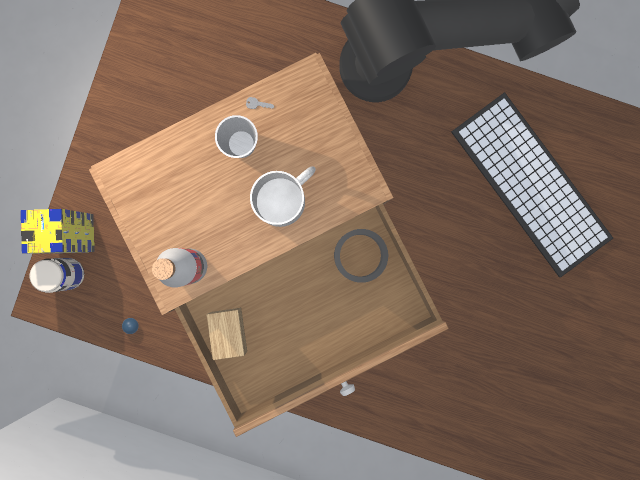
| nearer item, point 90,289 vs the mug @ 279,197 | the mug @ 279,197 |
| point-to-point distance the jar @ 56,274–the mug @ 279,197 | 0.44 m |
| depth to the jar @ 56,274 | 1.42 m |
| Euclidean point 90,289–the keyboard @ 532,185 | 0.89 m |
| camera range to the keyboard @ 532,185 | 1.55 m |
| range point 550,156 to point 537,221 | 0.13 m |
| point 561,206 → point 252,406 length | 0.71 m |
